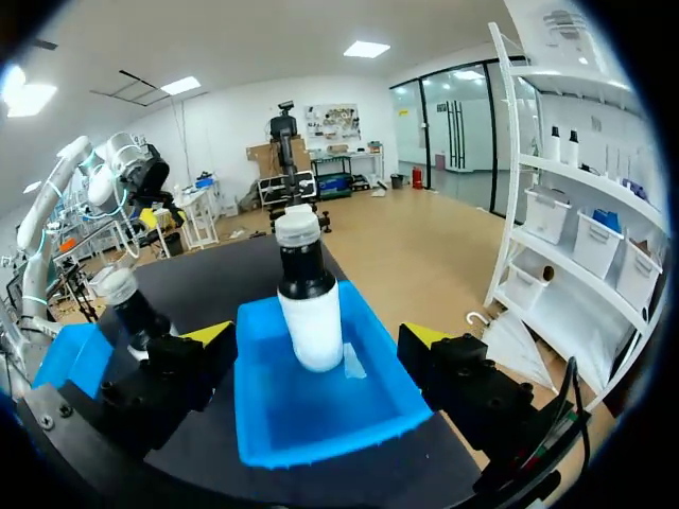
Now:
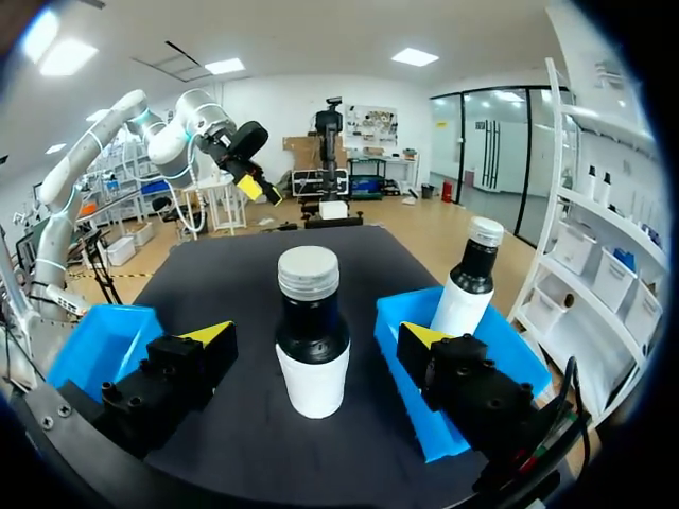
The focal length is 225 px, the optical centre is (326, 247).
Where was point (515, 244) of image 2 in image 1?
[492, 221]
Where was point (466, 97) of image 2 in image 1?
[424, 81]
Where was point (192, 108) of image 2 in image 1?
[115, 151]
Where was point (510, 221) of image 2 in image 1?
[484, 198]
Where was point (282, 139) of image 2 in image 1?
[246, 150]
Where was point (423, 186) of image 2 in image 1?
[392, 176]
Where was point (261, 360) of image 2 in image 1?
hidden
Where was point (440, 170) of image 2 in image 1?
[408, 157]
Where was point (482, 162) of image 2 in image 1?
[447, 144]
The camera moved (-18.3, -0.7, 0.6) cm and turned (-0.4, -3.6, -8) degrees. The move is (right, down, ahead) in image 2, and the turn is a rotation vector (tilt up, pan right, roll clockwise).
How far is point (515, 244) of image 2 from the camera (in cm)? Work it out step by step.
Match in image 1: (492, 221)
Lens distortion: too large to triangulate
Estimated depth ≈ 226.2 cm
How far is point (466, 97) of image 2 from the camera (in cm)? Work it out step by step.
Match in image 1: (424, 81)
Lens distortion: too large to triangulate
Estimated depth ≈ 286.3 cm
